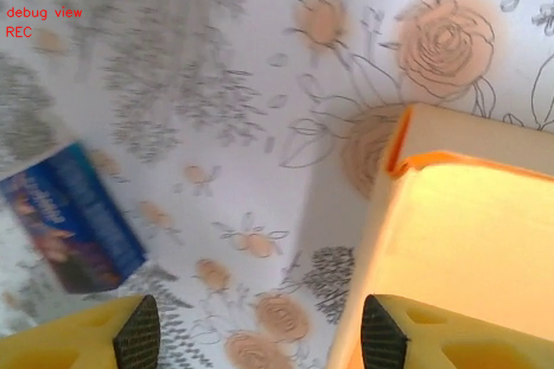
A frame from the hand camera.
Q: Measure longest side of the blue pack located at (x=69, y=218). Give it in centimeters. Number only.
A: 7.2
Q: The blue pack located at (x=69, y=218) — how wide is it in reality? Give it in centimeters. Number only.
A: 4.9
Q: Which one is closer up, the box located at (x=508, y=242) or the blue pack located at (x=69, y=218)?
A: box
